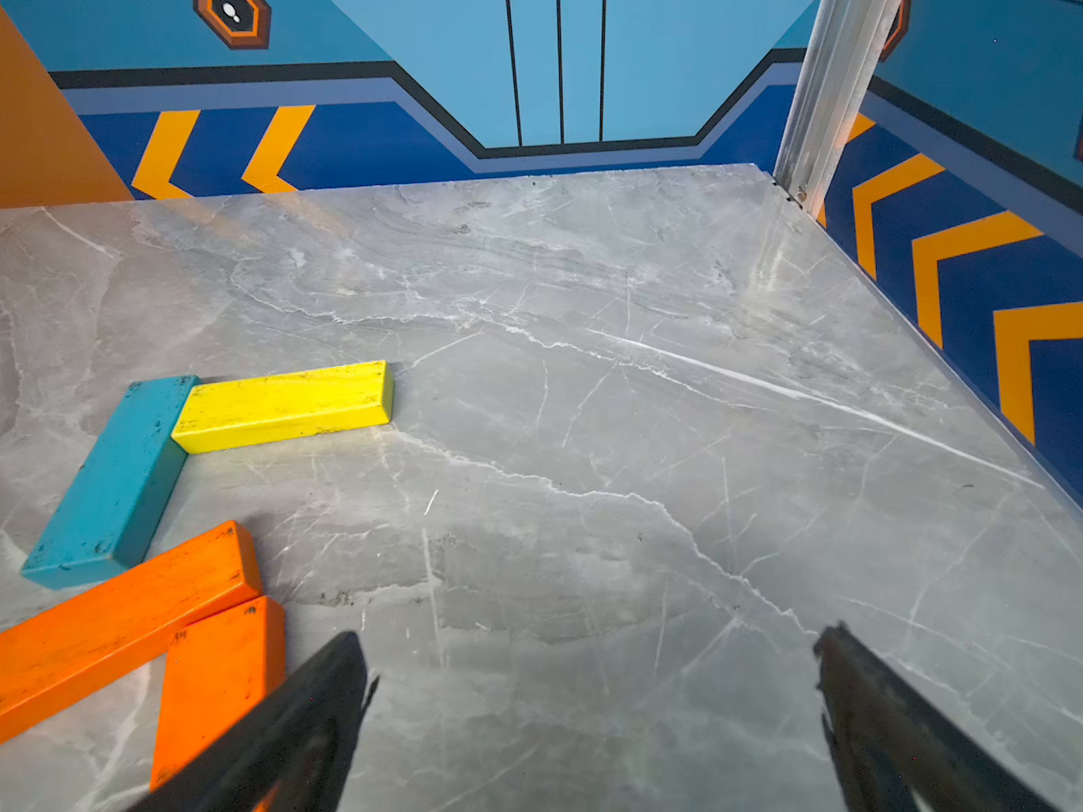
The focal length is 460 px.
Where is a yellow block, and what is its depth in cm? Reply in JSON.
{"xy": [279, 407], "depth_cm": 21.3}
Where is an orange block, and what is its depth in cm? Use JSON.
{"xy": [76, 647], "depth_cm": 15.0}
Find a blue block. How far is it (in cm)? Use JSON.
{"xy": [95, 539], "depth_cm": 17.3}
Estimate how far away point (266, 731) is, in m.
0.069
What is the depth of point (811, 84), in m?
0.402
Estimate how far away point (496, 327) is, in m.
0.274
